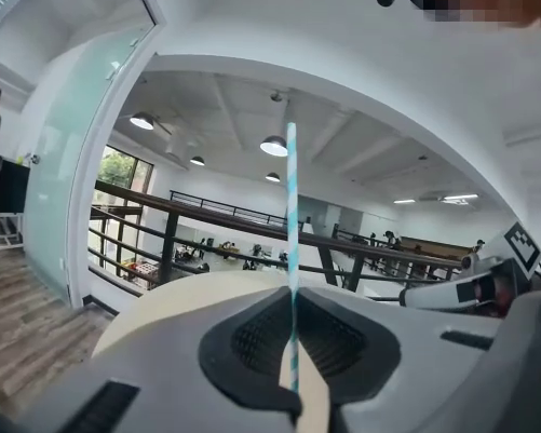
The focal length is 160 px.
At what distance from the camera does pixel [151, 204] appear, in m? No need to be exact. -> About 1.00 meters.
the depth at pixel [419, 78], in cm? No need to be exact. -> Pixel [419, 78] sits about 94 centimeters away.
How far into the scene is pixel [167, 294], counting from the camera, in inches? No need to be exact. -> 17 inches or so.
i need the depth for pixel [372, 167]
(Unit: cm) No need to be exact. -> About 501 centimeters from the camera.
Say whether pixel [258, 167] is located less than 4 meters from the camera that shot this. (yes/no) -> no
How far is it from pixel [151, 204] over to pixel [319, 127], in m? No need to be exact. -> 4.34 meters
